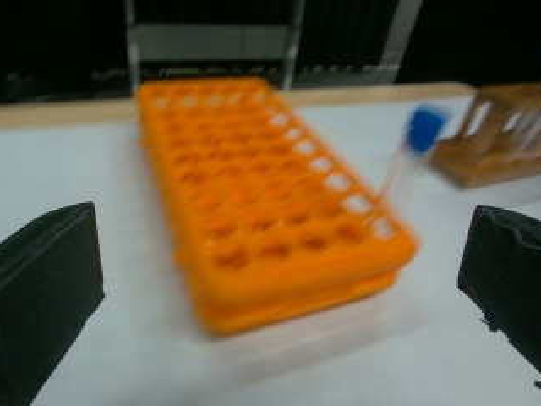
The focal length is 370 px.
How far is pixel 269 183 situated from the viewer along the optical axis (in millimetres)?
233

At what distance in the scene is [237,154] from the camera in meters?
0.255

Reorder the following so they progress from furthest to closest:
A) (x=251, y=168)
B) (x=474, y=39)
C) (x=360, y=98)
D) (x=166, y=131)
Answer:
(x=474, y=39), (x=360, y=98), (x=166, y=131), (x=251, y=168)

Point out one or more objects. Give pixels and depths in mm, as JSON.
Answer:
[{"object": "tube", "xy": [409, 156], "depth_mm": 184}, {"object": "orange rack", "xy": [267, 193], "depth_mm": 227}]

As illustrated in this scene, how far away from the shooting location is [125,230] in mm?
248

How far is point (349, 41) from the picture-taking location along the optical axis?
8.036 feet

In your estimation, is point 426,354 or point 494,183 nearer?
point 426,354

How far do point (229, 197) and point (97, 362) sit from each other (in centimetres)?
11.1

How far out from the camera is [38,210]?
0.250m

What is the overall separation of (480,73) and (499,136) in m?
1.026

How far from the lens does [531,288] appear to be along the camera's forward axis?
72 millimetres

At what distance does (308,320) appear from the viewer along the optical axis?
0.215 m

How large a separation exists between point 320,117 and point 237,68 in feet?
6.420

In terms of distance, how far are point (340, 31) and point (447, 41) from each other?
1182 mm

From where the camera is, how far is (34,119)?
0.378m

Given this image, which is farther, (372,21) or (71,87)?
(372,21)

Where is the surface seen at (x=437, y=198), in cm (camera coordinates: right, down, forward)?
(14.7, -0.4, 33.6)

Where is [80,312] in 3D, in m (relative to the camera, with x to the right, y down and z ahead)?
(-0.041, 0.024, 0.076)
